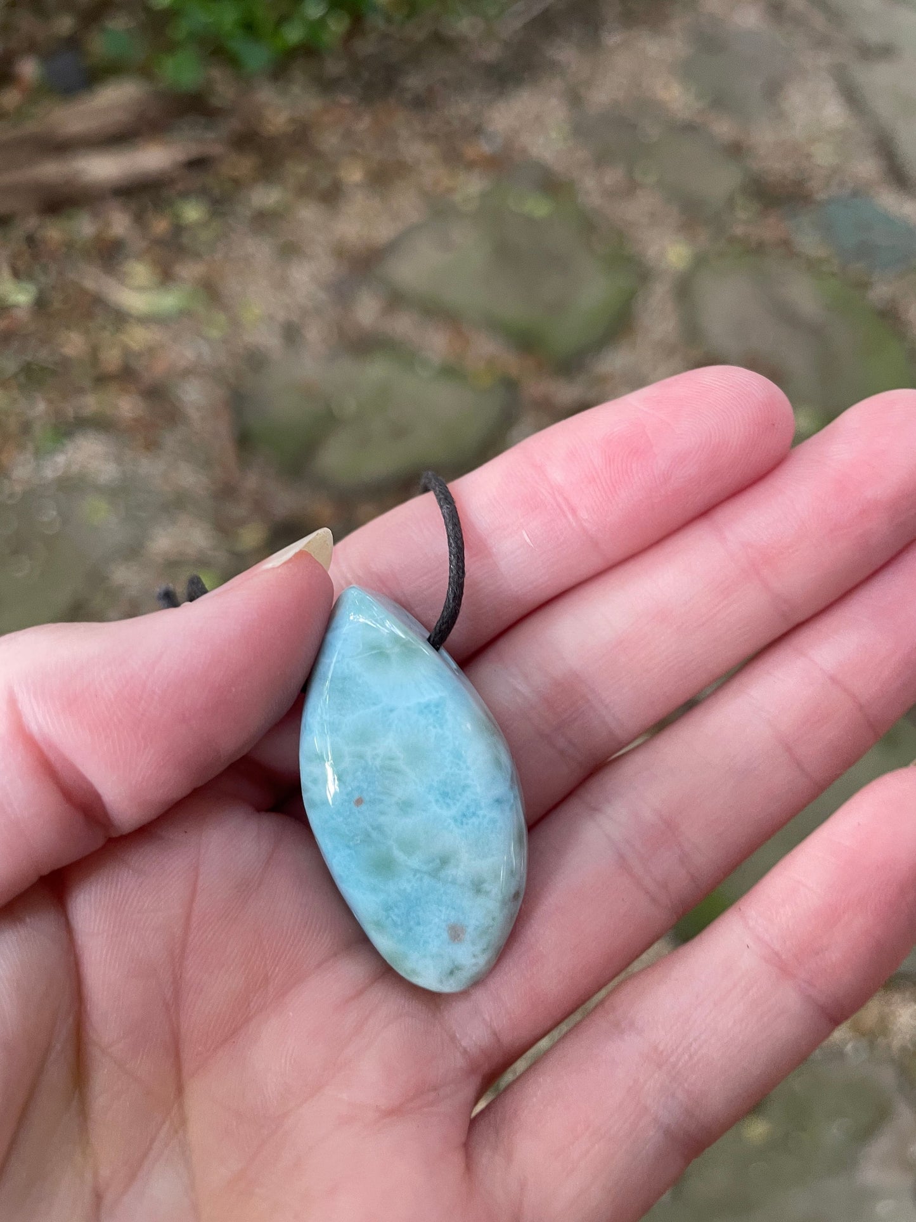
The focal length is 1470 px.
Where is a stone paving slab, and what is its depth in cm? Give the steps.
Pixel: (373, 417)
Endpoints: (238, 415), (509, 419)
Size in pixels = √((509 − 238)² + (419 − 415)²) = 271 px
True size ≈ 18.7 cm
Distance = focal length × true size ÷ size in pixels = 1470 × 18.7 ÷ 271 = 101.4 cm
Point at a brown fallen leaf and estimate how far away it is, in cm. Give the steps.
Pixel: (142, 297)
Endpoints: (72, 278), (204, 304)
Size in pixels = √((204 − 72)² + (304 − 278)²) = 135 px
True size ≈ 9.6 cm
Distance = focal length × true size ÷ size in pixels = 1470 × 9.6 ÷ 135 = 104.5 cm
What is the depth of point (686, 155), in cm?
110.2
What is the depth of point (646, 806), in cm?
78.6
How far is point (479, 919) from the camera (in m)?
0.719
